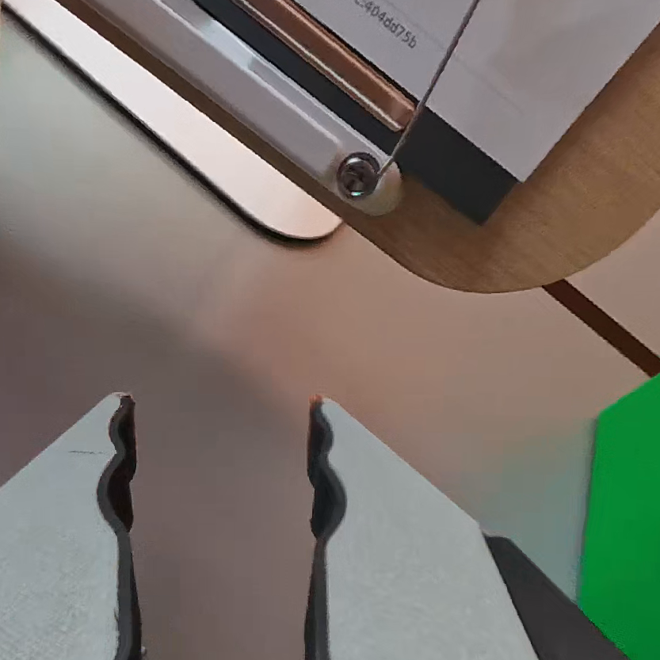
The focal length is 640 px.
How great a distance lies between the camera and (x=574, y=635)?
78mm

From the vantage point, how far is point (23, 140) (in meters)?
0.23

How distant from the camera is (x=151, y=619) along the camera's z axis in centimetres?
15.7

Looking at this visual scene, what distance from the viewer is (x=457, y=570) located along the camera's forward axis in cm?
8.7

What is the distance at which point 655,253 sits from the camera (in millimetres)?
437

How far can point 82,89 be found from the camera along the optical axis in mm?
259

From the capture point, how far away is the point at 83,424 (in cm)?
11.2

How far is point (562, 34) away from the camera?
0.20 metres
